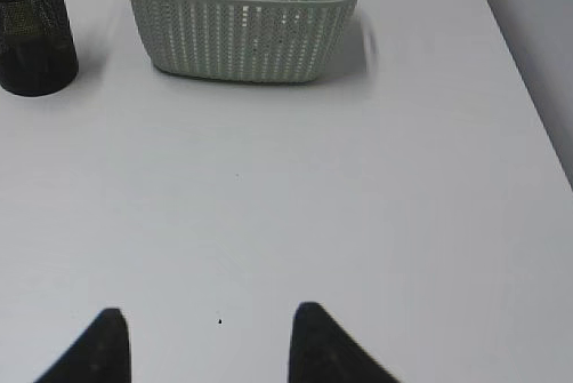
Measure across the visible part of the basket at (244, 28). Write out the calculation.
True size ≈ 18.3 cm
Edges: (138, 32), (343, 32)
Size in pixels = 343 - 138 = 205 px
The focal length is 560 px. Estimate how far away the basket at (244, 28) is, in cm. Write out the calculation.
Depth = focal length · true size / size in pixels = 560 · 18.3 / 205 = 50.0 cm
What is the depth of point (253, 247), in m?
0.415
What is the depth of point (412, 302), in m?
0.387
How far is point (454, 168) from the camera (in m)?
0.467
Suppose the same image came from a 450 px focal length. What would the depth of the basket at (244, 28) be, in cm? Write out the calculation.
Depth = focal length · true size / size in pixels = 450 · 18.3 / 205 = 40.2 cm
